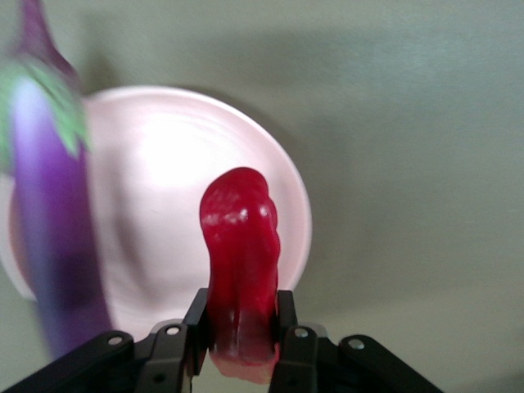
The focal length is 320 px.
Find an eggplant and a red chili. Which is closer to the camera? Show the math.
Eggplant: pixel (46, 205), depth ~ 15.7 cm
Red chili: pixel (241, 262), depth ~ 11.9 cm
Compare the depths: 11.9 < 15.7
Answer: red chili
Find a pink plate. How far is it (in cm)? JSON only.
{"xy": [164, 205], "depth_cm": 22.7}
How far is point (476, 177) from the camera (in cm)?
27.1
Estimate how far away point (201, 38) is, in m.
0.199
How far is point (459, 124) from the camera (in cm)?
25.0
